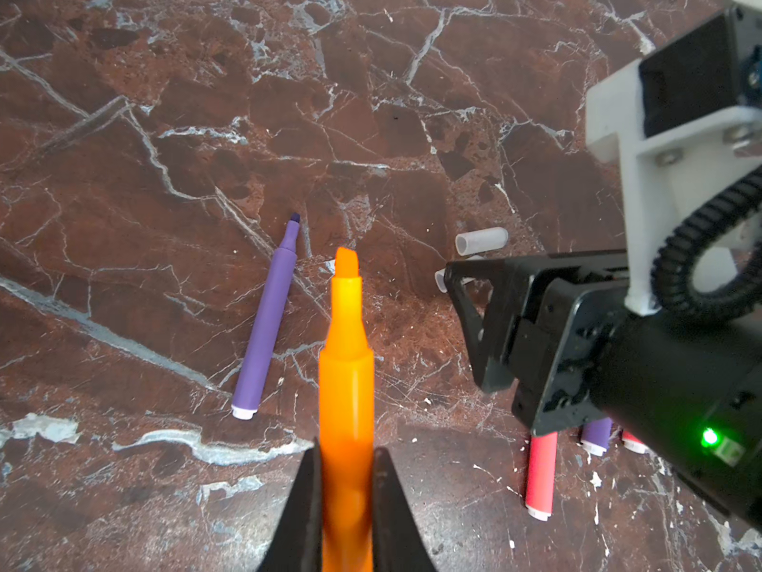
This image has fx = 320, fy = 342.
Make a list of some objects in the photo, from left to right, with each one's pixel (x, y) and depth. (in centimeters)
- purple marker: [247, 393], 18.8 cm
- red marker: [539, 495], 22.1 cm

